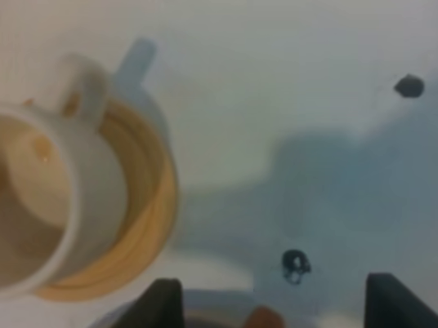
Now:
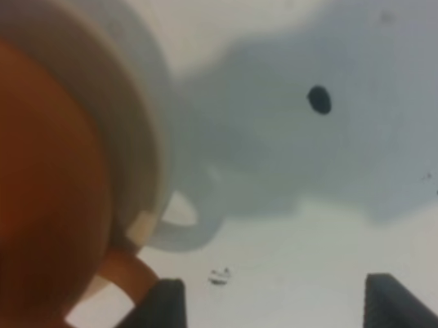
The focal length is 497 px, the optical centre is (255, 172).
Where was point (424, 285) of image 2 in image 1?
out of view
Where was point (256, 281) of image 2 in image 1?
out of view
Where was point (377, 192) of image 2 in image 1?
out of view
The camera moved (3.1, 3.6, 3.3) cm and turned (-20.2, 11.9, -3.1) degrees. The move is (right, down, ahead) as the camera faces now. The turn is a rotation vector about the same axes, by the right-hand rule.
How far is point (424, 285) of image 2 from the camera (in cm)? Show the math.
In image 1: out of view, so can't triangulate
Depth by eye ≈ 17.9 cm
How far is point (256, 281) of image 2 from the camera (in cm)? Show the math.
In image 1: out of view, so can't triangulate
Depth by eye ≈ 17.2 cm
